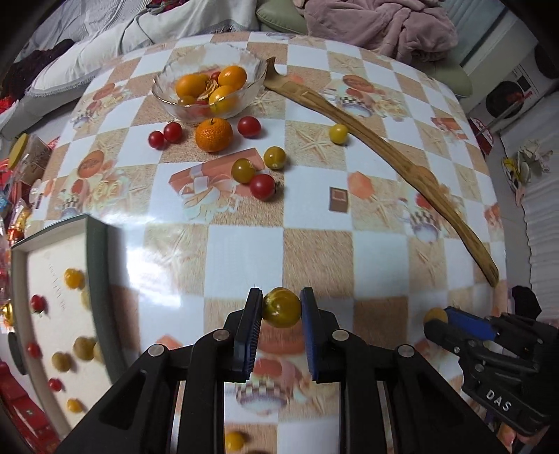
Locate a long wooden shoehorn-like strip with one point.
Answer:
[384, 146]

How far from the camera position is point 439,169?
0.769 feet

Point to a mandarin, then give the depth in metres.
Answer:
[214, 134], 0.176 metres

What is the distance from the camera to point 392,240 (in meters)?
0.20

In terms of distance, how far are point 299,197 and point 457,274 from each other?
0.733ft

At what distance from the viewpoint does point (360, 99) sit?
0.24 m

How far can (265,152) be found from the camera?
0.677 feet

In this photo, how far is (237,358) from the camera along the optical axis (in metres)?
0.07

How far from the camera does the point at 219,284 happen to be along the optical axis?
0.575 feet

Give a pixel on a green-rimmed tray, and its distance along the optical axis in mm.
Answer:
(100, 279), 146 mm

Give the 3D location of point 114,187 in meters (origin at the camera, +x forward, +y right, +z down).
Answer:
(0.180, -0.184, -0.056)

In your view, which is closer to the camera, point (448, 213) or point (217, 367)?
point (217, 367)

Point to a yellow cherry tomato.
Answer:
(281, 307)

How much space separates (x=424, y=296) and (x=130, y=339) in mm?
306

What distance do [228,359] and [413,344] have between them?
208mm

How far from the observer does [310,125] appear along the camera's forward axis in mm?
220

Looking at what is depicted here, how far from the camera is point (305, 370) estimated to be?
0.17m

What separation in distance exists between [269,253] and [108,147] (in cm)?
24.6

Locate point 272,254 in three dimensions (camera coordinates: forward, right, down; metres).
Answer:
(0.186, -0.008, 0.014)

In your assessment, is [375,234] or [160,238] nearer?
[160,238]

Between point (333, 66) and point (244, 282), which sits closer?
point (244, 282)
